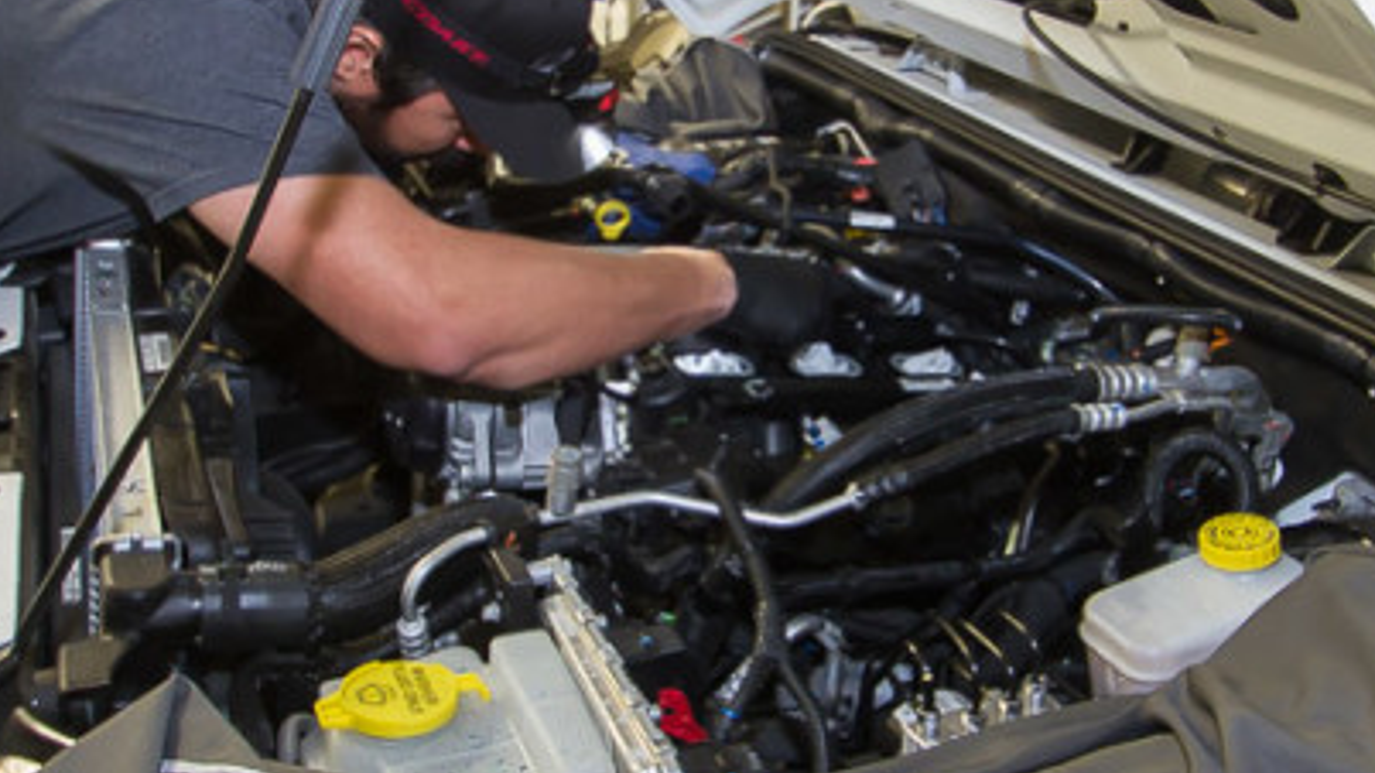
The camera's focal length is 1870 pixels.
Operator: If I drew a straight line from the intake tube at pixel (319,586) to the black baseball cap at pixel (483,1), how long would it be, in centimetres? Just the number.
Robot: 52.4
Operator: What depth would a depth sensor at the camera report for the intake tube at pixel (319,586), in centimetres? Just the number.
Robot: 99.1
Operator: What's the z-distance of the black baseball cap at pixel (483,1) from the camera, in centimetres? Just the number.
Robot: 136.2
